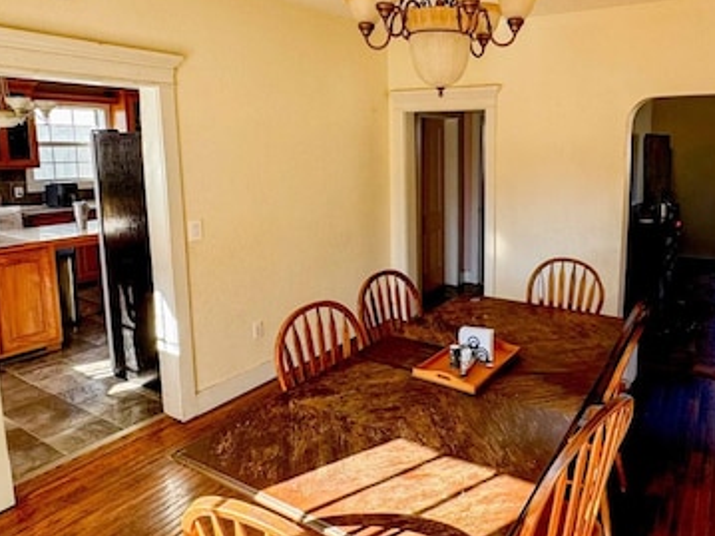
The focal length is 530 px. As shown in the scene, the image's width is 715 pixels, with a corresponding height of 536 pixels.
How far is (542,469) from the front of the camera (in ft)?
5.01

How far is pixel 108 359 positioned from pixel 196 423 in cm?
137

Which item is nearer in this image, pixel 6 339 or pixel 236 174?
pixel 236 174

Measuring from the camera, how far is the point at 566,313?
2.74 meters

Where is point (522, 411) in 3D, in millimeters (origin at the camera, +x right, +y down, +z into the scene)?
(579, 483, 1822)

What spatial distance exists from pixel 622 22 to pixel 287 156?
2453 mm

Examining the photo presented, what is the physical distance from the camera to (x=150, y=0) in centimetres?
287

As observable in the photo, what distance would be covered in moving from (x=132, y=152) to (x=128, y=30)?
1.02 metres

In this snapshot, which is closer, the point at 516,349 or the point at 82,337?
the point at 516,349

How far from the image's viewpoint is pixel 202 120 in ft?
10.6

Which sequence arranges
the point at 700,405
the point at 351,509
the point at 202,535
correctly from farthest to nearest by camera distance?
the point at 700,405 > the point at 351,509 > the point at 202,535

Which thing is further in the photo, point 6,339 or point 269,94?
point 6,339

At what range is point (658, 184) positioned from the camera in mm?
6014

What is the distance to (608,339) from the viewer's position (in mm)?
2347

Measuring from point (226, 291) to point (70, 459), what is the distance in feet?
3.60

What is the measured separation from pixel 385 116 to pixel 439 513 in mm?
3624

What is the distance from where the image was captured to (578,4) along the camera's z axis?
10.4 feet

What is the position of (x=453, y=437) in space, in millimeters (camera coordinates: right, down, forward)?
(316, 521, 1718)

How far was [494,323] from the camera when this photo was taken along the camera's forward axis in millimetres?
2679

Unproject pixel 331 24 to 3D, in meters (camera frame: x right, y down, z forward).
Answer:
(-0.17, -1.80, 3.85)

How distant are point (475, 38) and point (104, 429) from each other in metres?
2.96

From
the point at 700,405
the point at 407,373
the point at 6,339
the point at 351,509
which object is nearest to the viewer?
the point at 351,509

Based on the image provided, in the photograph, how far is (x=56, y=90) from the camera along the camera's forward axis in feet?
19.2
